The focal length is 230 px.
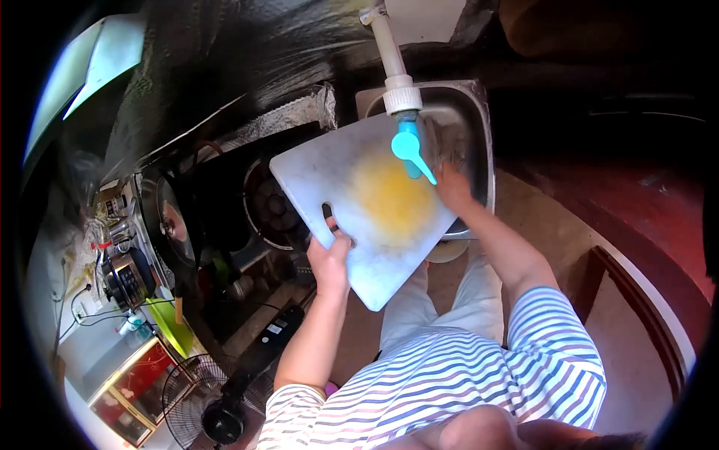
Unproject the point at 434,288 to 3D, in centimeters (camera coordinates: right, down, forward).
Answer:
(37.0, 36.5, 127.1)

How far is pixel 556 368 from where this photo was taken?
4.86 inches

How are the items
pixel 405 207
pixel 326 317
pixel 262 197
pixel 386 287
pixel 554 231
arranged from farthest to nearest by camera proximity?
pixel 554 231 > pixel 262 197 > pixel 405 207 > pixel 386 287 > pixel 326 317

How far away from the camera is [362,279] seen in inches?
14.24

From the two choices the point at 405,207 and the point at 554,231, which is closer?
the point at 405,207

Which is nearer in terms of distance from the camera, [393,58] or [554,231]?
[393,58]

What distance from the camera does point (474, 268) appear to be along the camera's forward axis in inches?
26.07

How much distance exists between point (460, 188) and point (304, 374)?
45.6cm

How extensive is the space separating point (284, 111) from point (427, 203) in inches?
16.28

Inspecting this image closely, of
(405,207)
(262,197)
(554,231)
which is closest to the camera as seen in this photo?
(405,207)

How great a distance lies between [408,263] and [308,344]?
226 millimetres

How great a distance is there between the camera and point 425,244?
0.450 metres

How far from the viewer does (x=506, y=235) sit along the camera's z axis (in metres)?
0.359

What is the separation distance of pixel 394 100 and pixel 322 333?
1.092 ft

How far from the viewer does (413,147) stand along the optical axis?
0.223 m

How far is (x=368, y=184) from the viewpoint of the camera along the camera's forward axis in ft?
1.317

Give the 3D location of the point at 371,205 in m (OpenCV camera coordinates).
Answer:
(0.001, -0.035, 0.396)

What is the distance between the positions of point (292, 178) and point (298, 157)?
0.037m

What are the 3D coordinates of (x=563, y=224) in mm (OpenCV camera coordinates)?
(957, -4, 851)

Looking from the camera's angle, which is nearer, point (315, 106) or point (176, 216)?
point (315, 106)

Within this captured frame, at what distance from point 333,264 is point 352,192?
5.04 inches

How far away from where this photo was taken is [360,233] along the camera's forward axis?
1.223 feet

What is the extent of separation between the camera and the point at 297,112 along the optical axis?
493mm
